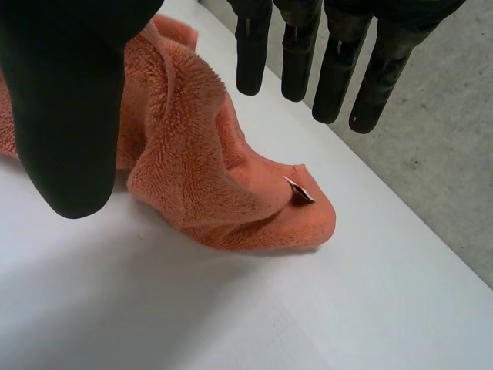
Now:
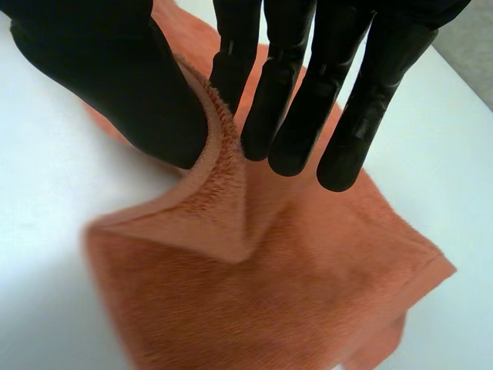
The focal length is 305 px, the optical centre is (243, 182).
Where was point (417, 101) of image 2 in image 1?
[353, 194]
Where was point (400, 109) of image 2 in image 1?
[344, 202]
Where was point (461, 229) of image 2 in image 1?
[418, 314]
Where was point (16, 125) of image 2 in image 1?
out of view
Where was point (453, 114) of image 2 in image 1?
[381, 206]
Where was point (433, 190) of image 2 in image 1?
[388, 277]
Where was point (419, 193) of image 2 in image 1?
[378, 281]
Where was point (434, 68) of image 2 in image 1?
[358, 167]
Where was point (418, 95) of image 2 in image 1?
[353, 189]
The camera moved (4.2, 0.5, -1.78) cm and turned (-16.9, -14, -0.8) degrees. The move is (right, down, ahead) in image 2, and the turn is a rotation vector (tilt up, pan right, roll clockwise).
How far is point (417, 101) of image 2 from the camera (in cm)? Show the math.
Match in image 1: (353, 194)
Lens distortion: small
Corrected for the turn = (353, 194) rotated by (16.9, 14, 0.8) degrees = (454, 100)
Disparity in x = 454 - 417 = 37 px
Pixels from centre = 454 - 243 = 211 px
Depth = (focal length * move right - pixels from centre * move ahead) / disparity = (305 * 4.2 - 211 * (-1.78)) / 37 = (1281 - (-375.58)) / 37 = 1656.58 / 37 = 44.8 cm
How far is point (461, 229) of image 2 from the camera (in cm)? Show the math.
Match in image 1: (418, 314)
Lens distortion: small
Corrected for the turn = (418, 314) rotated by (16.9, 14, 0.8) degrees = (511, 234)
Disparity in x = 511 - 461 = 50 px
Pixels from centre = 511 - 243 = 268 px
Depth = (focal length * move right - pixels from centre * move ahead) / disparity = (305 * 4.2 - 268 * (-1.78)) / 50 = (1281 - (-477.04)) / 50 = 1758.04 / 50 = 35.2 cm
